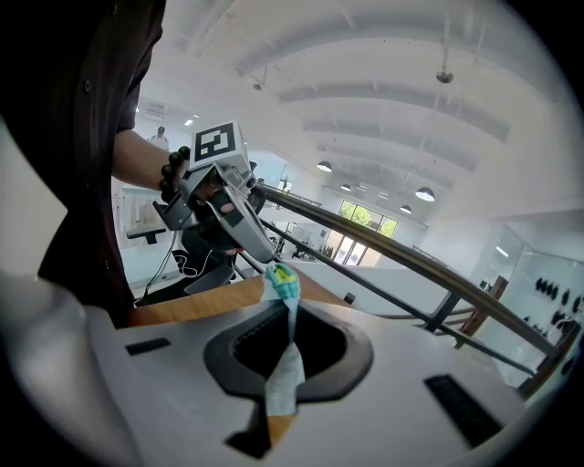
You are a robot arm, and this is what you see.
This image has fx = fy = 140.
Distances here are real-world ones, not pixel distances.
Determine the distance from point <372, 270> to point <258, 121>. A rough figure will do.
5.0 m.
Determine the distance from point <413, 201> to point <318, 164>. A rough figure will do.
4.4 m.
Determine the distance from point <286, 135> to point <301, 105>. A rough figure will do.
1.4 m.
